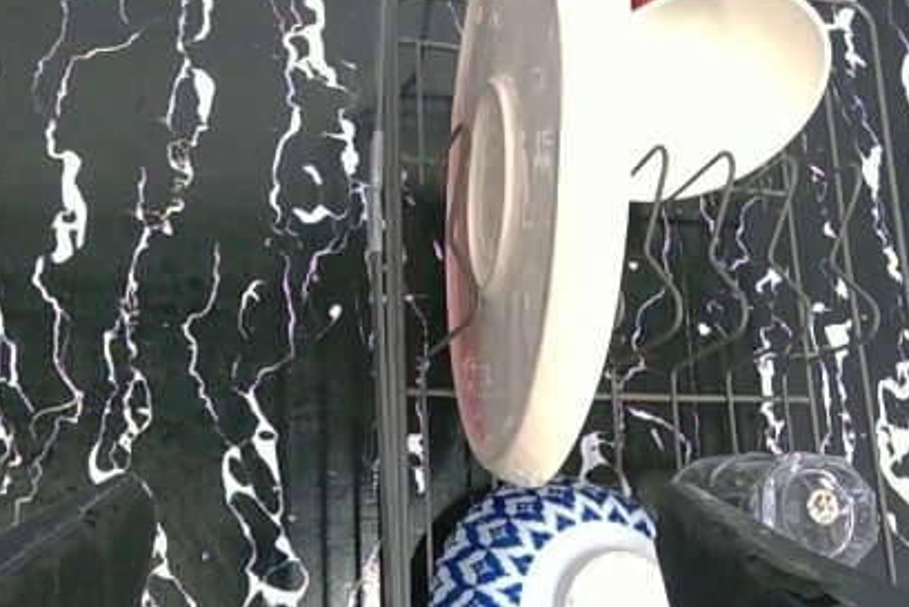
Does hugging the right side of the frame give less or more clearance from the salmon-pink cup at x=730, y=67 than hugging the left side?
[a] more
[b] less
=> [b]
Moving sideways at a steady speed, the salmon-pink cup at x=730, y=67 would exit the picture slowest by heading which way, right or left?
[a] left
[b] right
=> [a]
